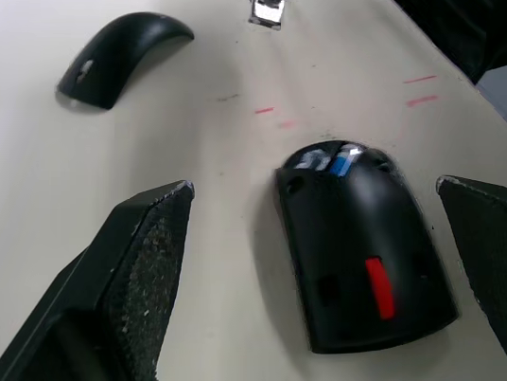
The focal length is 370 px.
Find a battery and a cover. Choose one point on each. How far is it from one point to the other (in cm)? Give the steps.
Battery: at (340, 161), depth ≈ 17.6 cm
Cover: at (120, 55), depth ≈ 26.2 cm
Gap in the image plane ≈ 16.0 cm
Depth gap = 26.2 − 17.6 = 8.6 cm
Total distance = √(gap in the image plane² + depth gap²) = √(16.0² + 8.6²) = 18.2 cm
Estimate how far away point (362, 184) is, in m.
0.164
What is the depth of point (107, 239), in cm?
6.5
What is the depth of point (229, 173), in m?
0.212
